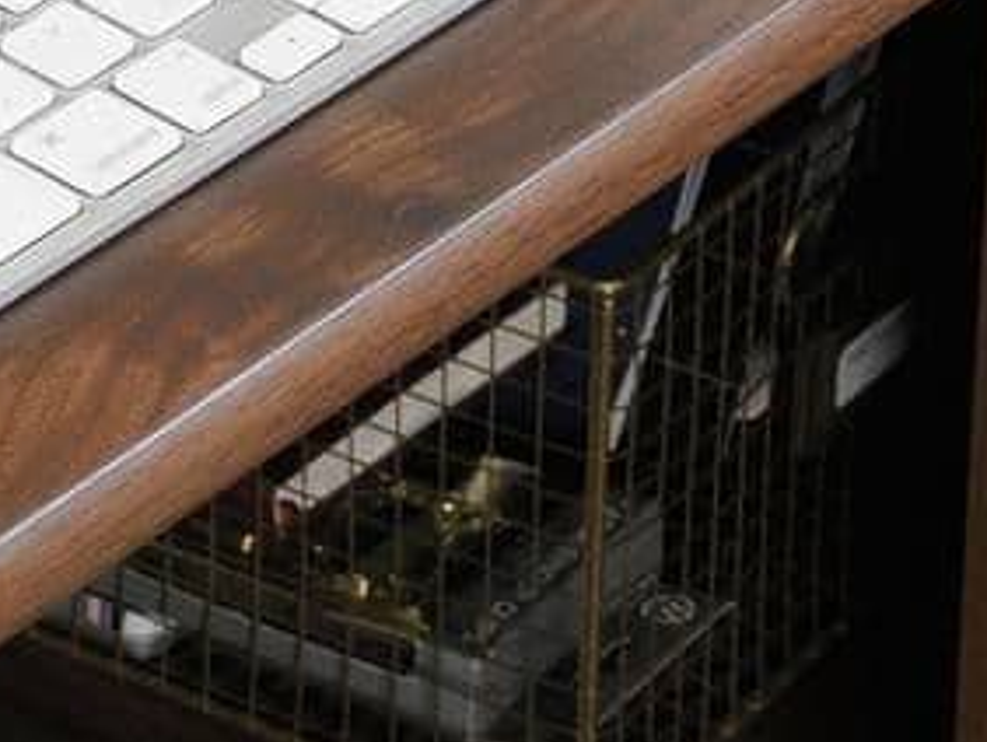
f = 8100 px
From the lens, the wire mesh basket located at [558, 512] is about 174 cm away.
